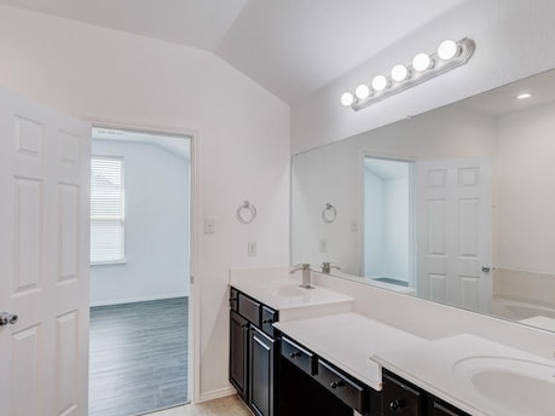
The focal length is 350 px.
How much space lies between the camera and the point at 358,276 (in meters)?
2.32

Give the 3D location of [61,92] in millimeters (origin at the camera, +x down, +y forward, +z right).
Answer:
(-746, 2395, -1388)

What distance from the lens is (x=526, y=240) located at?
53.9 inches

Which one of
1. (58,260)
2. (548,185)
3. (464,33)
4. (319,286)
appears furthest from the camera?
(319,286)

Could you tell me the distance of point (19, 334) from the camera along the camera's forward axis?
188 centimetres

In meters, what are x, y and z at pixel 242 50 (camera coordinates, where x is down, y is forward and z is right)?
(-1.15, 2.62, -0.25)

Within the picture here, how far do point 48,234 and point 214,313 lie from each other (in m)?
1.27

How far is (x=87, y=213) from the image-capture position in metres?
2.37

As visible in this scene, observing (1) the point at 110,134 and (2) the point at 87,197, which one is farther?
(1) the point at 110,134

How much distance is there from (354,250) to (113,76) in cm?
205

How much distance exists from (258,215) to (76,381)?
5.34ft

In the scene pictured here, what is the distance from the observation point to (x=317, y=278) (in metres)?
2.73

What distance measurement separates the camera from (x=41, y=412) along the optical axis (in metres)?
2.00

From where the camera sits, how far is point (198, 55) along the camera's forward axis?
2.78 m

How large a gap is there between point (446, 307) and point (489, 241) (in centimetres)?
38

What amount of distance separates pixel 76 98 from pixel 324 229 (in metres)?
1.92

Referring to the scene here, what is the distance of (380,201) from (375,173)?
0.18m

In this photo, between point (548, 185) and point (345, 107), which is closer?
point (548, 185)

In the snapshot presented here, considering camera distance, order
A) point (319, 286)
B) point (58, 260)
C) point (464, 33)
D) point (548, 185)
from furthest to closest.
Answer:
point (319, 286)
point (58, 260)
point (464, 33)
point (548, 185)

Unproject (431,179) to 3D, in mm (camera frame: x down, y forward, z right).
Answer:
(-149, 1815, 810)

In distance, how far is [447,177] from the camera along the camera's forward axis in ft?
5.64

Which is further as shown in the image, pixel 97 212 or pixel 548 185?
pixel 97 212

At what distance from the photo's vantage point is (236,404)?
267 cm
